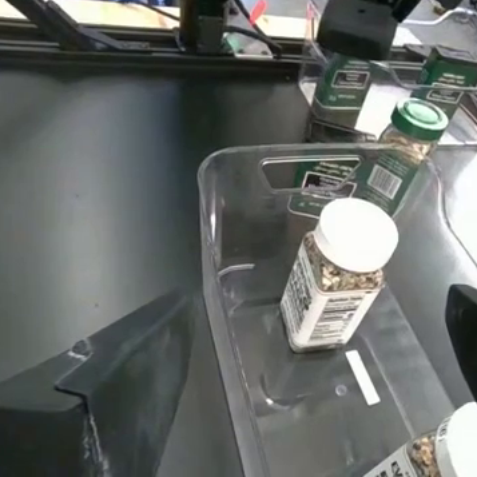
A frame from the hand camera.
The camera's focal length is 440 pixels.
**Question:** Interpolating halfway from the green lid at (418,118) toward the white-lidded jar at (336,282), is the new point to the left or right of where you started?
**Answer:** left

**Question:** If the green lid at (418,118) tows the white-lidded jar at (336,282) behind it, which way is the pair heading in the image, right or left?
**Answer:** right

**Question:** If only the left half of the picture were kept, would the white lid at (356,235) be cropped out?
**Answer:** yes

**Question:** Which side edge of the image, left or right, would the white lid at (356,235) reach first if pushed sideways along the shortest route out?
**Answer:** right

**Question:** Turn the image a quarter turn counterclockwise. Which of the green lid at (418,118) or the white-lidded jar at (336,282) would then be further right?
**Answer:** the white-lidded jar

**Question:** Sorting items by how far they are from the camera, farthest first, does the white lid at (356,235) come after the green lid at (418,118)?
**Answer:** yes

